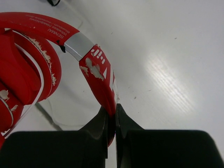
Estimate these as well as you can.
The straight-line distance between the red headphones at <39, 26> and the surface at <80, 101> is 264 millimeters.
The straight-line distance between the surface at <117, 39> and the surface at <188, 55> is 151 millimeters.
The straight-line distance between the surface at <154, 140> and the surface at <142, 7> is 303 millimeters.
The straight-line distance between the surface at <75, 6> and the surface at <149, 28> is 168 millimeters.
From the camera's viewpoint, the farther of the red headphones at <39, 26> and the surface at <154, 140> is the red headphones at <39, 26>.
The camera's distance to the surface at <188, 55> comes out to 279 millimeters.
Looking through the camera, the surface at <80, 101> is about 343 millimeters away.
